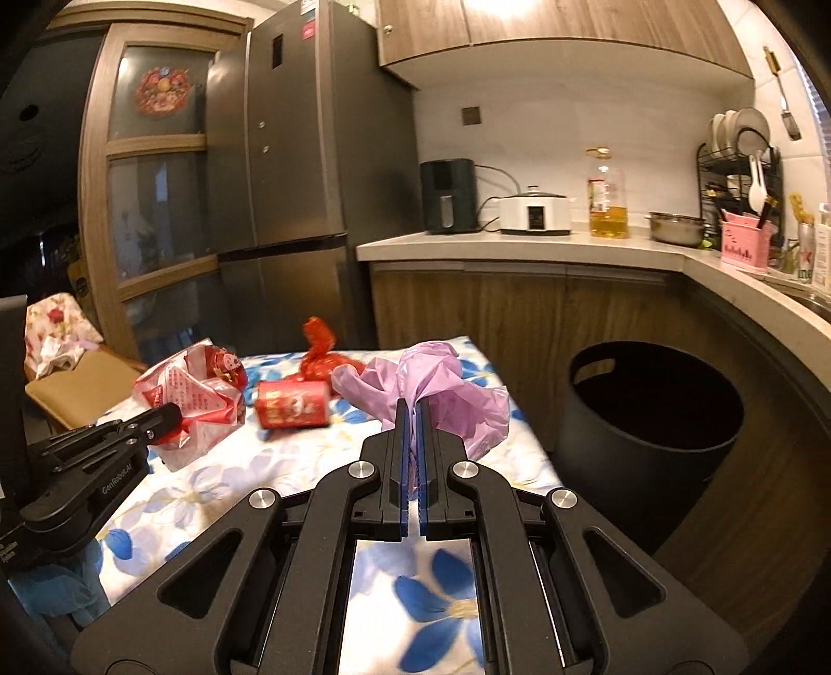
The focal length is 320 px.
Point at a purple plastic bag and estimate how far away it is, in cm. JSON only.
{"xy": [471, 411], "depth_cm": 14.3}
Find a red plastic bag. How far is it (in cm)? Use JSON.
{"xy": [318, 362], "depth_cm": 41.3}
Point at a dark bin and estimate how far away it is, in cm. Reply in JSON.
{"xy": [647, 430], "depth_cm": 34.2}
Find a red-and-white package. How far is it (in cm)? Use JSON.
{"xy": [217, 385], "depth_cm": 18.8}
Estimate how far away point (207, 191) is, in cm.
114.9
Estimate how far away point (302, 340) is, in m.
1.085
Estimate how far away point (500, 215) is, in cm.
105.0
